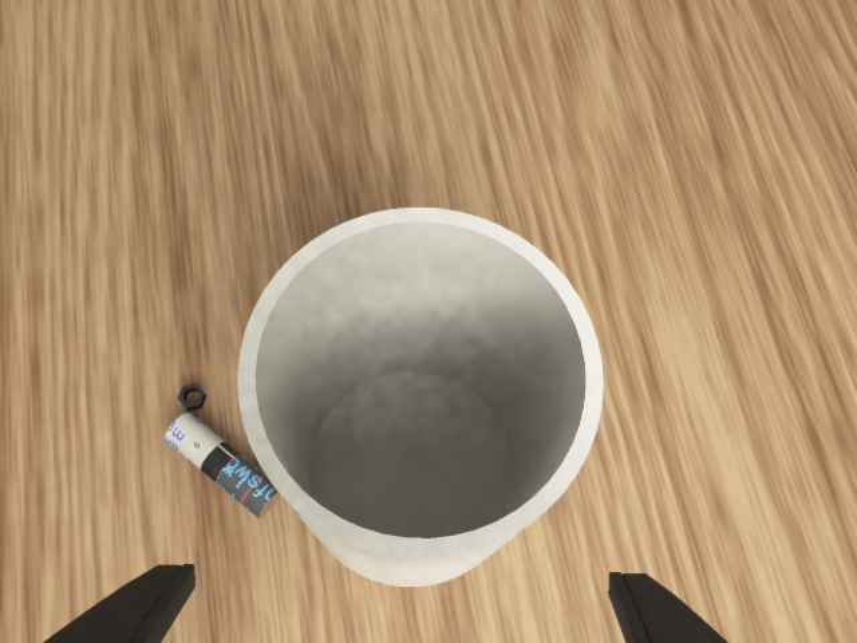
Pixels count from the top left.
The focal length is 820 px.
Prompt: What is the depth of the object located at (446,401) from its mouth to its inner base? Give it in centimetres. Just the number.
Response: 13.3

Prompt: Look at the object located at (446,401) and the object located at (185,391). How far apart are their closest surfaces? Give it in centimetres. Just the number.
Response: 4.5

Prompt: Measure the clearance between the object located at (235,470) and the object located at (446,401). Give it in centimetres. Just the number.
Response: 0.6

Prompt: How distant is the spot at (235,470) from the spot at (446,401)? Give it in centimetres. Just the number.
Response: 8.9

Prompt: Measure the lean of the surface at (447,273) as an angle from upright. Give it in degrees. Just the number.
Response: 0

